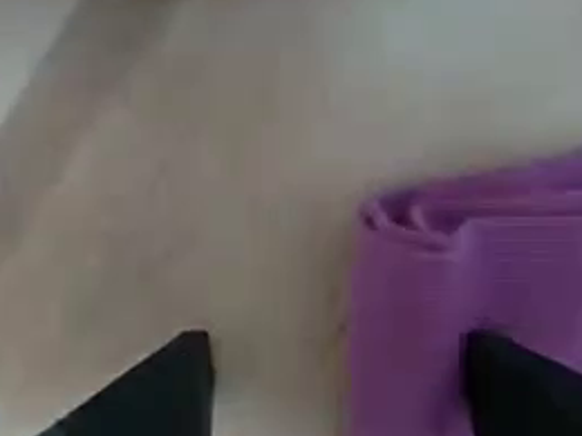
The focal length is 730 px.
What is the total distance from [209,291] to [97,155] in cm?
2.6

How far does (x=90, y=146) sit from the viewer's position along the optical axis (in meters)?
0.103

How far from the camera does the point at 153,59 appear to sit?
0.103 m

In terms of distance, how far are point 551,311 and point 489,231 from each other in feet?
0.053

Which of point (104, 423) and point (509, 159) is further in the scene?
point (509, 159)

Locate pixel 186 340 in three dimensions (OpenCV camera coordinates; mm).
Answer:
(-15, 17, 100)

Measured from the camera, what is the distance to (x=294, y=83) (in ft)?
0.342

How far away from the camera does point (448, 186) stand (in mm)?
107

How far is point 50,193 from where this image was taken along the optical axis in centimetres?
10.4

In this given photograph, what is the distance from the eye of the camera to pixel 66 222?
105mm

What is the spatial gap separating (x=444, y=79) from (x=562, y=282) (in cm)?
3.5

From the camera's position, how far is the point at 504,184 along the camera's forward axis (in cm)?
10.7

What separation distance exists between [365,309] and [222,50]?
43 mm

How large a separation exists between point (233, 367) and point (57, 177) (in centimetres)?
3.8

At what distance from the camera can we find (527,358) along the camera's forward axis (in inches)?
3.74

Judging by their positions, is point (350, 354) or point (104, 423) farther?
point (350, 354)

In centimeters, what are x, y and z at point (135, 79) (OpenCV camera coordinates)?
(-2.2, -1.9, 10.3)

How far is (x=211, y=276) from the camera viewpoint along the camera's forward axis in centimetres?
10.7

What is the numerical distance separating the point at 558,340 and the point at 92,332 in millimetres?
70

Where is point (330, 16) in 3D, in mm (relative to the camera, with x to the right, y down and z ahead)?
(5, -28, 104)
